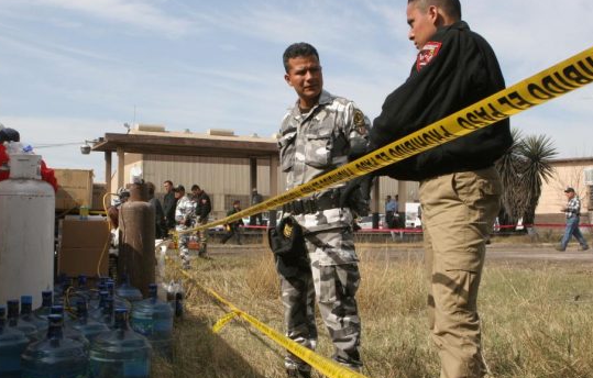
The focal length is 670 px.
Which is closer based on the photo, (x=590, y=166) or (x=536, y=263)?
(x=536, y=263)

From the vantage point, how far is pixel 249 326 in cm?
588

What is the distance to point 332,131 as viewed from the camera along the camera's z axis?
12.1 feet

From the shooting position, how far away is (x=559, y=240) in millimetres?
26367

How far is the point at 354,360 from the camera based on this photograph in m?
3.45

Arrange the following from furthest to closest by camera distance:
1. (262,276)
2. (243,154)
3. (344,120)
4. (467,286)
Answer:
(243,154)
(262,276)
(344,120)
(467,286)

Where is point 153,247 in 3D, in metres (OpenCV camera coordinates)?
(-1.29, 0.53, 6.05)

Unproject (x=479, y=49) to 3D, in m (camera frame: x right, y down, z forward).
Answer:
(0.70, -0.53, 2.59)

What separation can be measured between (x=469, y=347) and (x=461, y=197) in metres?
0.57

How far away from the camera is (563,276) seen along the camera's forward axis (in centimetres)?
1030

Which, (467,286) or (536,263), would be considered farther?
(536,263)

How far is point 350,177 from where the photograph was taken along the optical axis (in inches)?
112

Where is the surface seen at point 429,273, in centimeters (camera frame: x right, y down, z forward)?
(59, 37, 299)

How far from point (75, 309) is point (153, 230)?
1891 mm

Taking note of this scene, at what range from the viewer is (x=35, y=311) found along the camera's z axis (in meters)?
4.11

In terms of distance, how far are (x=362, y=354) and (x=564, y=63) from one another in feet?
10.0

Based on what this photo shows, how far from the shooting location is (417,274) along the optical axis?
26.7 ft

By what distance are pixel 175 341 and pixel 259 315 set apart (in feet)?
5.40

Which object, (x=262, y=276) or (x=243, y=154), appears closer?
(x=262, y=276)

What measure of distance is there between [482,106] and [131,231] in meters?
4.56

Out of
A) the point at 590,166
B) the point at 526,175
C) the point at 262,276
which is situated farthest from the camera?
the point at 590,166

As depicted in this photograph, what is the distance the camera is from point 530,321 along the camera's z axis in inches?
222

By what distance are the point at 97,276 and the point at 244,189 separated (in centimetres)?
3337
